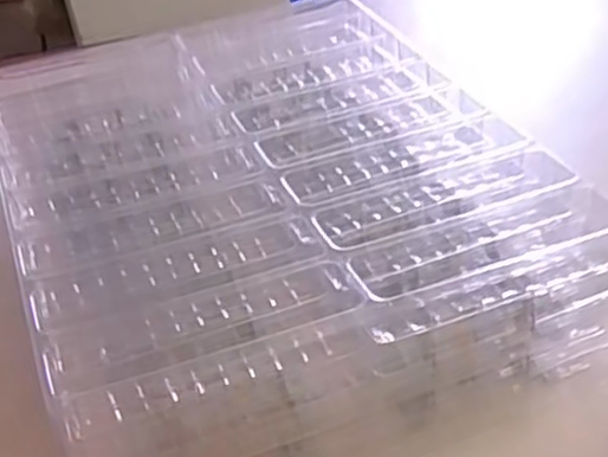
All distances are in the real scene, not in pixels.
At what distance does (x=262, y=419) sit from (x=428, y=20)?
0.846 m

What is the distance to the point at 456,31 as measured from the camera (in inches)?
44.88

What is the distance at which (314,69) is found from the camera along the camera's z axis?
742 mm

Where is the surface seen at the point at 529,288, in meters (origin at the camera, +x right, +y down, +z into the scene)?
(0.130, 0.036, 0.463)

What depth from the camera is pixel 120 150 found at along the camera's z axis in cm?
63.7

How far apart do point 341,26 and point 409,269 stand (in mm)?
363

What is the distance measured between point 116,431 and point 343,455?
14.2 centimetres

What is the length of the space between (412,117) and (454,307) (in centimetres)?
22.8

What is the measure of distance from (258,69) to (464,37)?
0.495 metres

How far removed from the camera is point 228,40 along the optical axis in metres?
0.729

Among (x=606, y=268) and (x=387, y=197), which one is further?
(x=387, y=197)

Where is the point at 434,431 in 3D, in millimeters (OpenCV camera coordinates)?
(81, 126, 484)

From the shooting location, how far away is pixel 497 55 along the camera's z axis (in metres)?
1.096

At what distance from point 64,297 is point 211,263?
0.302 ft

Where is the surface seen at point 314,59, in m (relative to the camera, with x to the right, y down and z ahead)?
(0.009, -0.145, 0.734)

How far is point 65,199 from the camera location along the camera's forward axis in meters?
0.575

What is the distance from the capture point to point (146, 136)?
2.135ft

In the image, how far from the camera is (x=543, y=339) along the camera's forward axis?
1.589 ft

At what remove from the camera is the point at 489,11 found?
1130 millimetres
